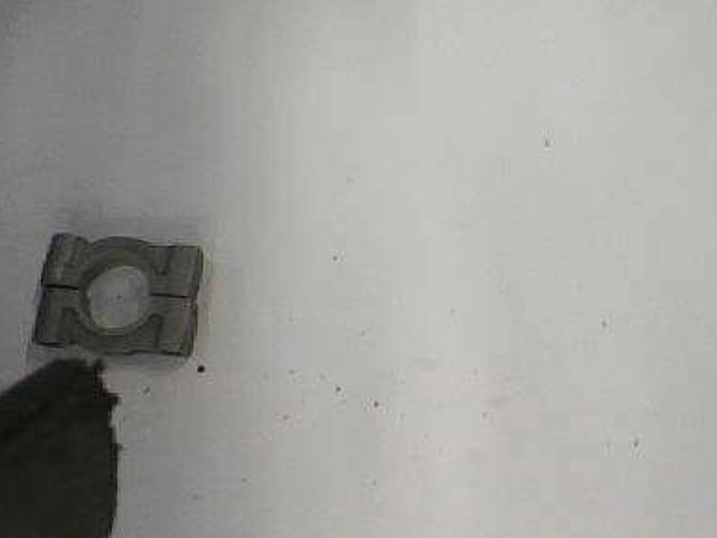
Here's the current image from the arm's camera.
(1) how far away is the grey metal clamp block near (123, 322) from the camera in this shot
Roughly is fine.
Solution: The grey metal clamp block near (123, 322) sits about 326 millimeters away.
(2) From where this photo was taken, how far away is point (58, 75)? Roughly is fine.
Solution: That's 360 millimeters.
(3) How much distance separates the camera from point (432, 92)? Roughly is fine.
Solution: Roughly 353 millimeters from the viewpoint.
(4) Farther one, point (479, 71) or point (505, 522)?
Solution: Point (479, 71).
(5) Estimate depth: point (17, 280). Roughly is fine.
Solution: It's roughly 336 millimeters from the lens.
(6) how far away is the grey metal clamp block near (123, 322) from point (505, 522)
Roughly is fine.
Solution: ~146 millimeters
